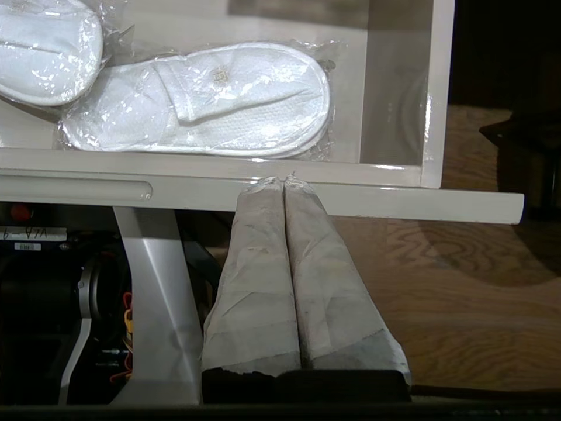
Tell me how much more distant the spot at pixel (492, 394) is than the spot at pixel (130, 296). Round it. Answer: 33 centimeters
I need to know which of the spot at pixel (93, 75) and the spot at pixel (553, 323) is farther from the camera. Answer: the spot at pixel (553, 323)
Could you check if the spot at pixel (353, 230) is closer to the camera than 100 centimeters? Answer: yes
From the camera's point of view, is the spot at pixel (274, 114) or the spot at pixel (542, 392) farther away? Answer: the spot at pixel (542, 392)
